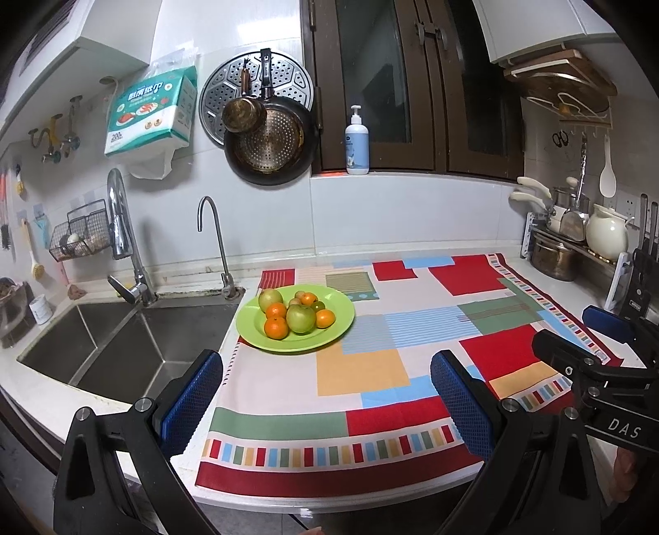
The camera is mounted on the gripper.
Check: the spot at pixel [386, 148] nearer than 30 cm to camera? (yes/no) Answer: No
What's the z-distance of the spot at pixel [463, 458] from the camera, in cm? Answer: Its depth is about 19.8 cm.
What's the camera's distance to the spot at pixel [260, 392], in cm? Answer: 31.6 cm, roughly.
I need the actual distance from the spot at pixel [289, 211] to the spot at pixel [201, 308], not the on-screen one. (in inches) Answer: They're about 13.3 in apart.
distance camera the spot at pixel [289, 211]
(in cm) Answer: About 63.3 cm.
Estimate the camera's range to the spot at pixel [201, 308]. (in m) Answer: It's roughly 0.582 m from the lens.
